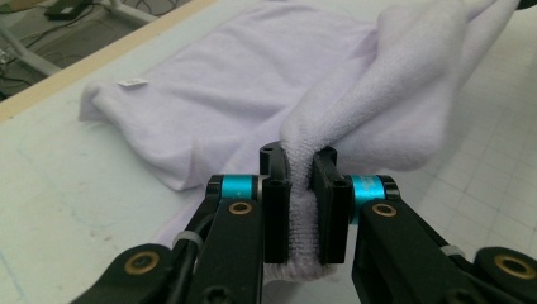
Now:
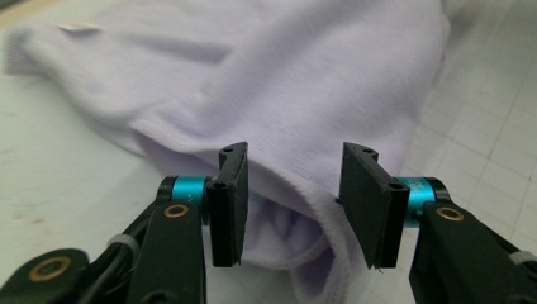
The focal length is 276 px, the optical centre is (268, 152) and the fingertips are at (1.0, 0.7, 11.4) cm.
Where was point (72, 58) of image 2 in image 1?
[127, 110]
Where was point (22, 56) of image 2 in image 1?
[92, 107]
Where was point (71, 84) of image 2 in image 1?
[128, 132]
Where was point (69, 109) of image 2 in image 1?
[125, 152]
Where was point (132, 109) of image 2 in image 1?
[173, 152]
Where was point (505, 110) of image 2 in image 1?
[481, 151]
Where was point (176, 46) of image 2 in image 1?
[208, 97]
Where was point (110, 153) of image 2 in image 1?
[158, 188]
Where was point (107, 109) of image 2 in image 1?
[154, 151]
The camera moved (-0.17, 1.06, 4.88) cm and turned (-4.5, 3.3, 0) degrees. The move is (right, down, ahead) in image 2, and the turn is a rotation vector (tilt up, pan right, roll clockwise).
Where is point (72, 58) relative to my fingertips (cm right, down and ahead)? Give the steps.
Same point in image 1: (127, 110)
Lens distortion: small
With the camera's turn undone = (127, 110) rotated by (4.5, -3.3, 0) degrees = (104, 86)
Shift in x = 104 − 72 = 32 px
Pixels from centre = 104 − 268 = -164 px
Depth = (focal length × move right − pixels from centre × move ahead) ÷ shift = (276 × (-0.17) − (-164) × 4.88) ÷ 32 = (-46.92 − (-800.32)) ÷ 32 = 753.4 ÷ 32 = 23.5 cm
Right of the camera ≈ -16.9 cm
Down from the camera ≈ -8.0 cm
From the fingertips = (right, down, depth) − fingertips = (-16.9, -8.0, 23.5) − (1.0, 0.7, 11.4) = (-17.9, -8.7, 12.1) cm
Between the fingers? no
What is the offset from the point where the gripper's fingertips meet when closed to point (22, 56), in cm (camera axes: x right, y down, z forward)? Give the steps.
Same point in image 1: (92, 107)
Lens distortion: small
With the camera's turn undone = (92, 107) rotated by (4.5, -3.3, 0) degrees = (66, 82)
Shift in x = 66 − 22 = 44 px
Pixels from centre = 66 − 268 = -202 px
Depth = (focal length × move right − pixels from centre × move ahead) ÷ shift = (276 × (-0.17) − (-202) × 4.88) ÷ 44 = (-46.92 − (-985.76)) ÷ 44 = 938.84 ÷ 44 = 21.3 cm
Right of the camera ≈ -19.2 cm
Down from the camera ≈ -7.5 cm
From the fingertips = (right, down, depth) − fingertips = (-19.2, -7.5, 21.3) − (1.0, 0.7, 11.4) = (-20.2, -8.2, 9.9) cm
Between the fingers? no
